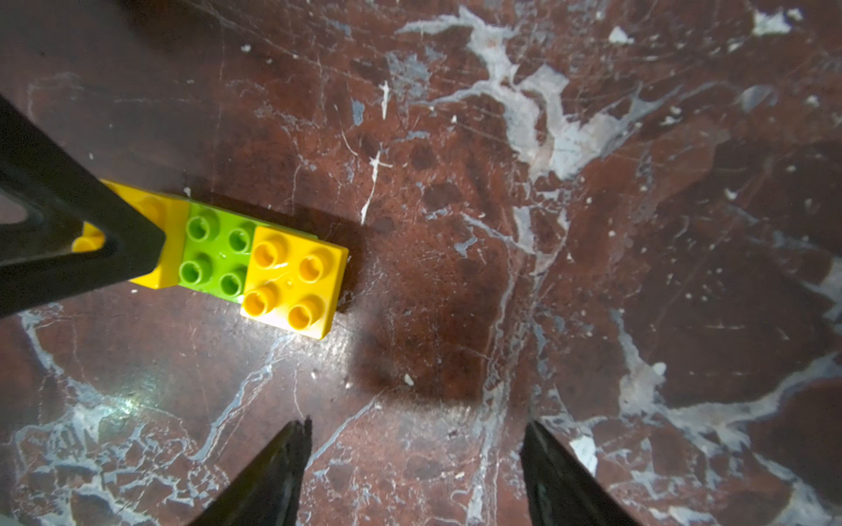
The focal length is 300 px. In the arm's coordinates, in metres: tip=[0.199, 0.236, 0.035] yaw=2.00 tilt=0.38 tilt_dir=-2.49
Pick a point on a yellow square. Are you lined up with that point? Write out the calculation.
Yellow square: at (296, 265)
Going straight down, the gripper lands at: (420, 385)
Offset right in the picture ≈ -0.042 m
Offset up in the picture ≈ 0.049 m
Picture right, in the arm's axes = (cos(yaw), sin(yaw)) = (cos(2.00), sin(2.00)) = (-0.416, 0.909)
Picture up, in the arm's axes = (-sin(yaw), cos(yaw)) = (-0.909, -0.416)
Move = offset right × picture right + offset up × picture up = -0.042 × (-0.416, 0.909) + 0.049 × (-0.909, -0.416) = (-0.027, -0.059) m
New position = tip + move = (0.199, 0.236) + (-0.027, -0.059) = (0.172, 0.177) m
Distance to move = √((-0.027)² + (-0.059)²) = 0.065 m
Lined up (within 0.02 m)? 0.065 ≥ 0.02, so no
